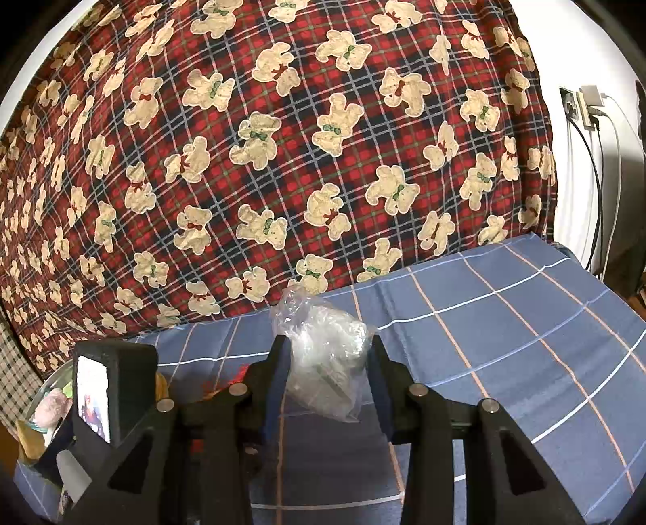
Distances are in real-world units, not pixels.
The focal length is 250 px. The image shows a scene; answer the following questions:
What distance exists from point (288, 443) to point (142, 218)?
0.344 m

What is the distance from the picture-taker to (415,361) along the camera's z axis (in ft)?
0.722

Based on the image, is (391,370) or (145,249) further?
(145,249)

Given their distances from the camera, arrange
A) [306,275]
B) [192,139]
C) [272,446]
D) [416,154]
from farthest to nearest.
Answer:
[306,275], [416,154], [192,139], [272,446]

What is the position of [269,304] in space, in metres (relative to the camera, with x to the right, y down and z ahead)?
(-0.091, 0.042, 0.392)

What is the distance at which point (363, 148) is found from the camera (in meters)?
0.286

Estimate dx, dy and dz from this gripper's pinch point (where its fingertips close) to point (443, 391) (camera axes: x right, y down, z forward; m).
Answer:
(0.100, 0.060, 0.051)

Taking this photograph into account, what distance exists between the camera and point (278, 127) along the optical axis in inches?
10.38

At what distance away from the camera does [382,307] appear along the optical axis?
30.7 cm

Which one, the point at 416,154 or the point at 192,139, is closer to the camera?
the point at 192,139

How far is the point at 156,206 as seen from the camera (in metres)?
0.280

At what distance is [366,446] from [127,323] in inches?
19.01

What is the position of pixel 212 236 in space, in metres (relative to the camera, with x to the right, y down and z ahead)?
(-0.159, -0.058, 0.320)

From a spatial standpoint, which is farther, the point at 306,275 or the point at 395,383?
the point at 306,275

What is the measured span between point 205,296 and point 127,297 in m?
0.167

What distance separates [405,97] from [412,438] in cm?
34.9

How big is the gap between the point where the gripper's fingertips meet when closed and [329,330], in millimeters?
9

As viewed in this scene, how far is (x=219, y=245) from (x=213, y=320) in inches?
5.81

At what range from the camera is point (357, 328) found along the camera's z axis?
0.424 ft

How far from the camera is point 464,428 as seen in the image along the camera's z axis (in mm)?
62

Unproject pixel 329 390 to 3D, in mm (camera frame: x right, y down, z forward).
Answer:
(2, 57, 117)

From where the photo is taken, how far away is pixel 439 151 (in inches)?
11.14

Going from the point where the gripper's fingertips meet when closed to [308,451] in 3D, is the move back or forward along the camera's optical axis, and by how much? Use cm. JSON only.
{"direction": "forward", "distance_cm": 3.7}

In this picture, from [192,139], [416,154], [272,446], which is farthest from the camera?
[416,154]

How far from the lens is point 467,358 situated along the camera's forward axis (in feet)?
0.657

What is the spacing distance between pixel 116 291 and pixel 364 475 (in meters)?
0.470

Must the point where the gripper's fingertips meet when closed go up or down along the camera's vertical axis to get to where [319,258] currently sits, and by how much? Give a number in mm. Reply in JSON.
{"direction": "up", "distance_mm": 65}
